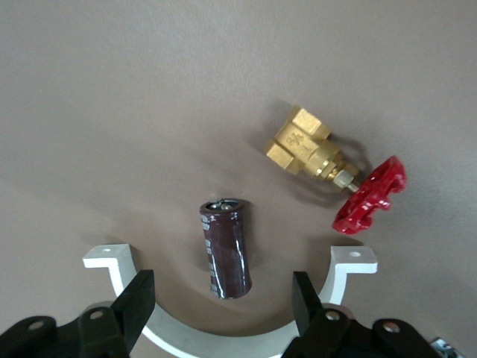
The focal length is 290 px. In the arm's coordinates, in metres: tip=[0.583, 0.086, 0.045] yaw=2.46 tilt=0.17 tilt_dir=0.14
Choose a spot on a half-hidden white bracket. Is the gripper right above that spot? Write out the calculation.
Half-hidden white bracket: at (340, 280)
Where the gripper would land: (229, 270)
Gap right in the picture ≈ 0.070 m
Gap up in the picture ≈ -0.005 m
Picture right, in the arm's axes = (cos(yaw), sin(yaw)) = (cos(2.46), sin(2.46)) = (-0.777, 0.630)
Picture up, in the arm's axes = (-sin(yaw), cos(yaw)) = (-0.630, -0.777)
Move = gap right × picture right + gap up × picture up = 0.070 × (-0.777, 0.630) + (-0.005) × (-0.630, -0.777) = (-0.051, 0.048) m
New position = tip + move = (0.583, 0.086) + (-0.051, 0.048) = (0.532, 0.134) m
Length of the move = √((-0.051)² + 0.048²) = 0.070 m
Lined up (within 0.02 m)? 0.070 ≥ 0.02, so no
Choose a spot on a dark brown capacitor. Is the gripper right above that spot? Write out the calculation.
Dark brown capacitor: at (226, 247)
Where the gripper would land: (229, 270)
Gap right in the picture ≈ -0.001 m
Gap up in the picture ≈ 0.016 m
Picture right, in the arm's axes = (cos(yaw), sin(yaw)) = (cos(2.46), sin(2.46)) = (-0.777, 0.630)
Picture up, in the arm's axes = (-sin(yaw), cos(yaw)) = (-0.630, -0.777)
Move = gap right × picture right + gap up × picture up = -0.001 × (-0.777, 0.630) + 0.016 × (-0.630, -0.777) = (-0.009, -0.013) m
New position = tip + move = (0.583, 0.086) + (-0.009, -0.013) = (0.574, 0.073) m
Length of the move = √((-0.009)² + (-0.013)²) = 0.016 m
Lined up (within 0.02 m)? 0.016 < 0.02, so yes
